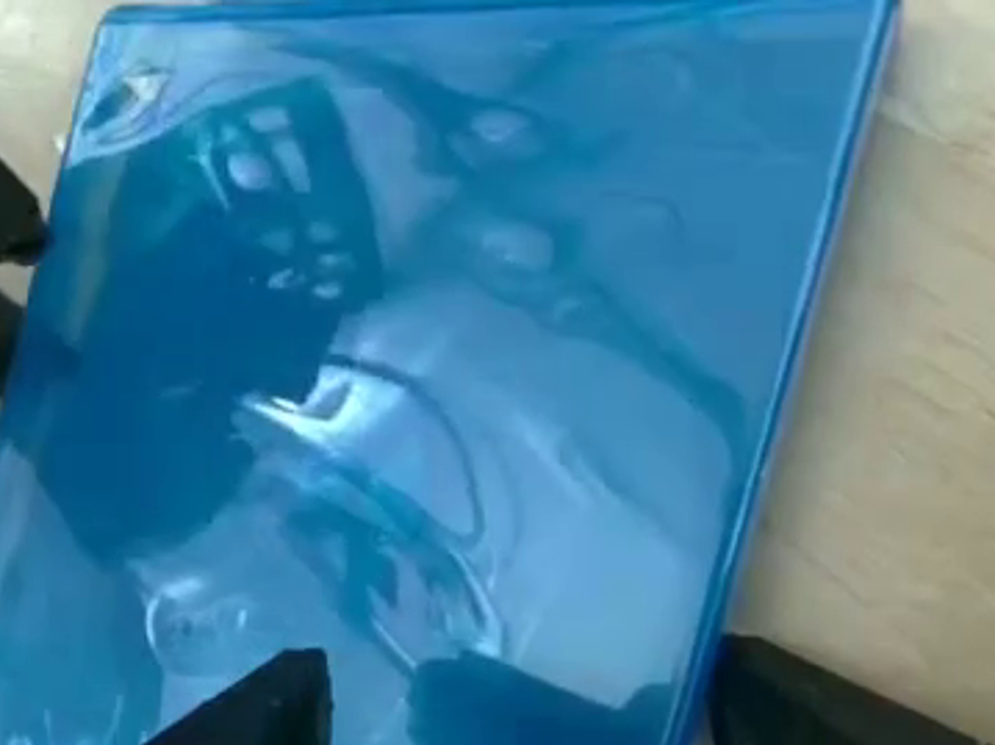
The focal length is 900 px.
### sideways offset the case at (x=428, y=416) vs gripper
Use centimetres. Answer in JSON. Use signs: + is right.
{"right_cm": -1.1}

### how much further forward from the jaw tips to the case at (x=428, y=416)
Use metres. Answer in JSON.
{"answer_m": 0.027}

